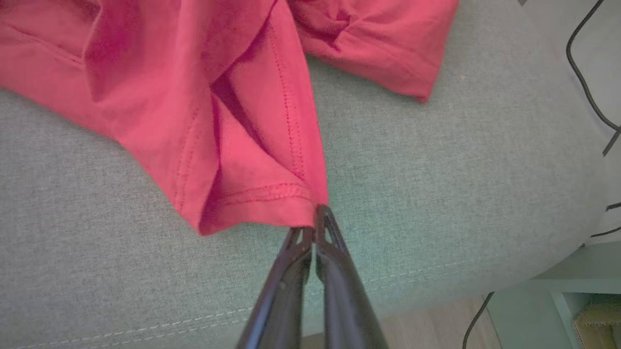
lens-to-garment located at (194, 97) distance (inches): 4.8
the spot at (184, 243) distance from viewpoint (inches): 5.5
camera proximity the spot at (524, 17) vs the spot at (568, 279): spot at (524, 17)
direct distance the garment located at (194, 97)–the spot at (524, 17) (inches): 12.8
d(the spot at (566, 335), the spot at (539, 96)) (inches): 15.5
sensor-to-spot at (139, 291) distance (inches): 5.3
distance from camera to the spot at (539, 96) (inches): 8.0
